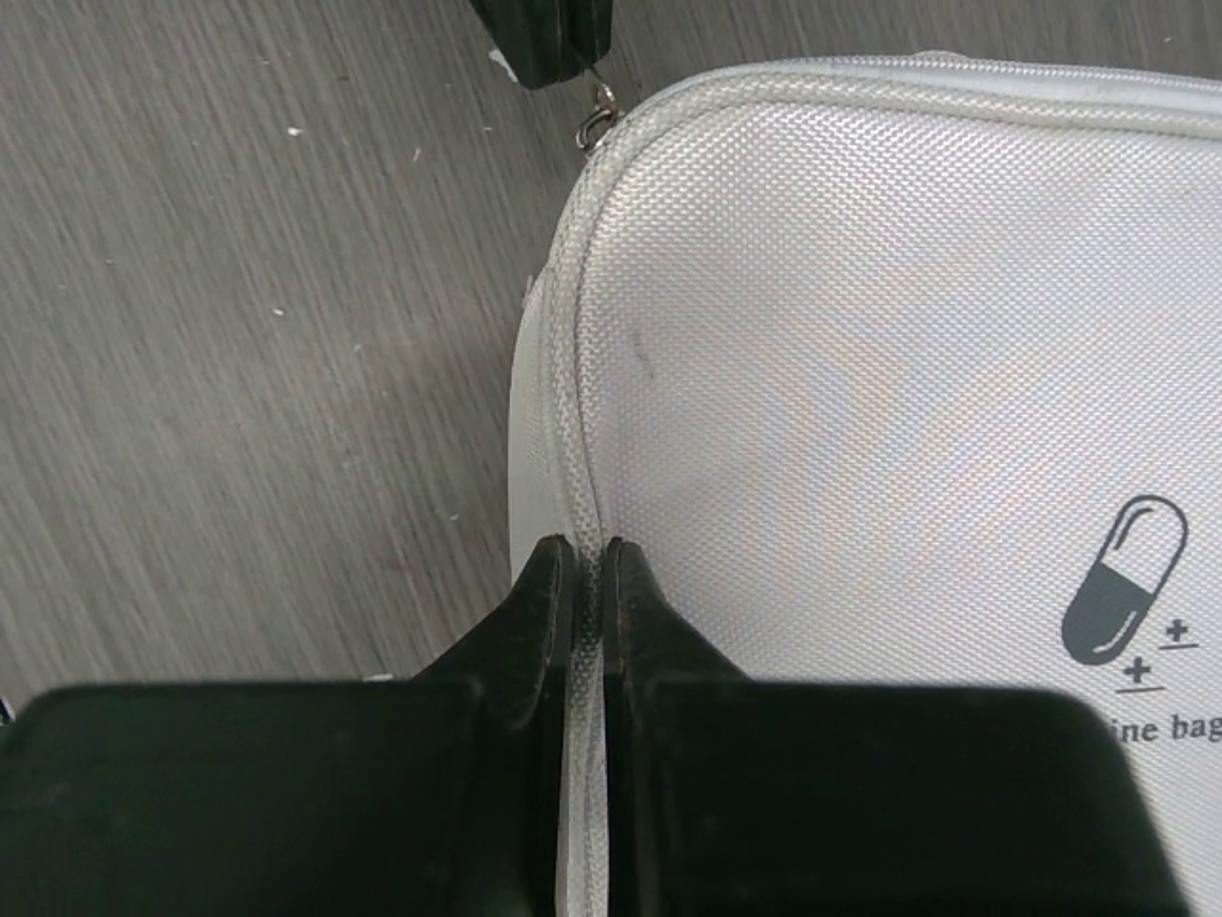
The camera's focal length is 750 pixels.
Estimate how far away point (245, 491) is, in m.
0.21
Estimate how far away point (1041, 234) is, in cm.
15.3
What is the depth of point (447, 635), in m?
0.23
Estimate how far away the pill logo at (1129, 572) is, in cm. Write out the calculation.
Actual span ≈ 4.5 cm
Opposite edges: (1083, 661), (1167, 500)
Span in pixels = √((1167 − 1083)² + (661 − 500)²) = 182 px
Depth = focal length × actual span / span in pixels = 750 × 4.5 / 182 = 18.5 cm
